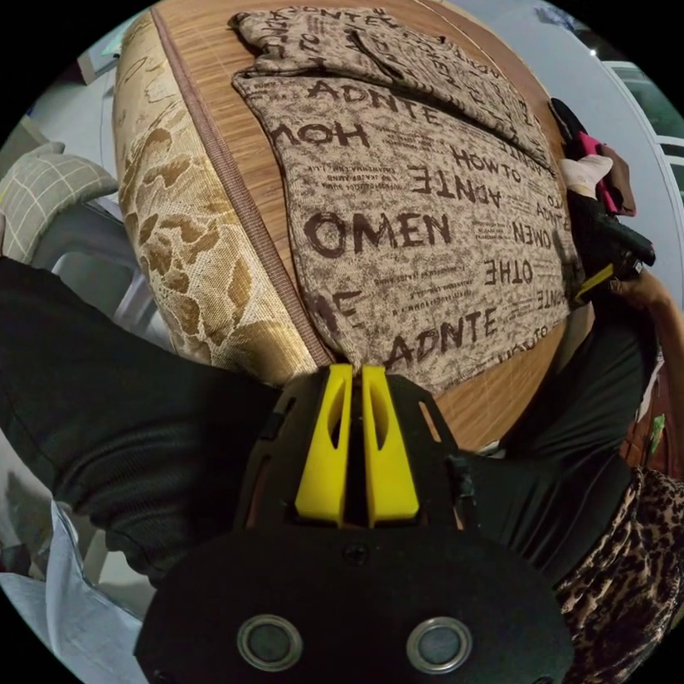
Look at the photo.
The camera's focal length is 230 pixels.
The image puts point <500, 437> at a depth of 15.7 inches.
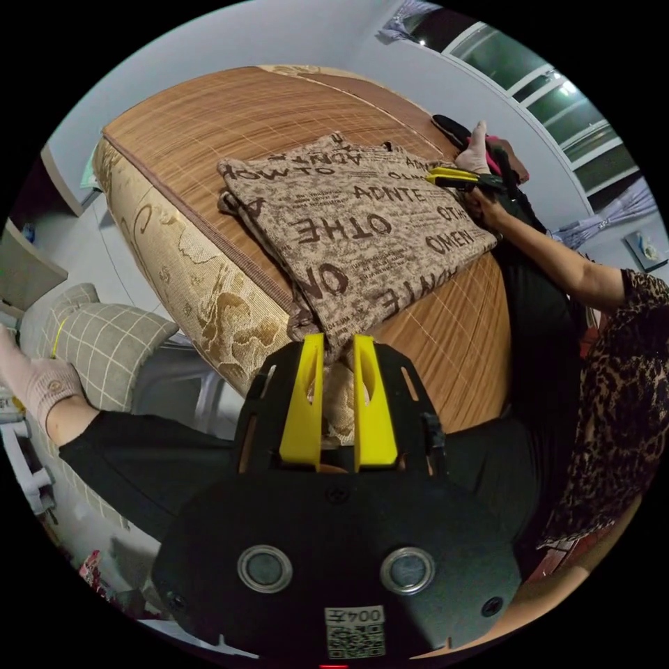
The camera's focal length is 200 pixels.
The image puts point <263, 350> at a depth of 10.0 inches.
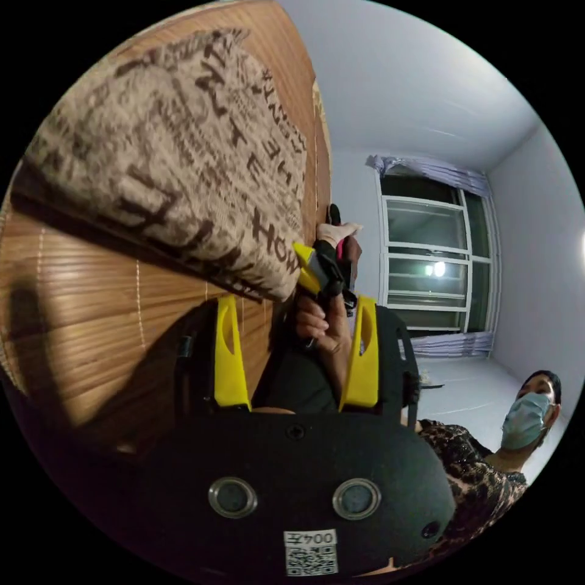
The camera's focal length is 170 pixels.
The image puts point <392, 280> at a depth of 103.1 inches.
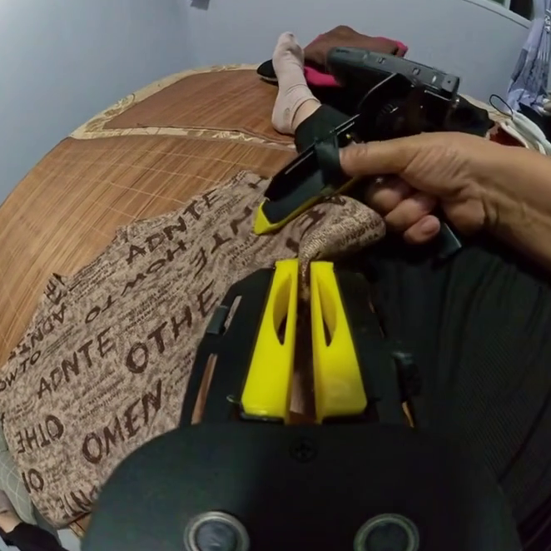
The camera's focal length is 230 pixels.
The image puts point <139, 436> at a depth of 8.8 inches.
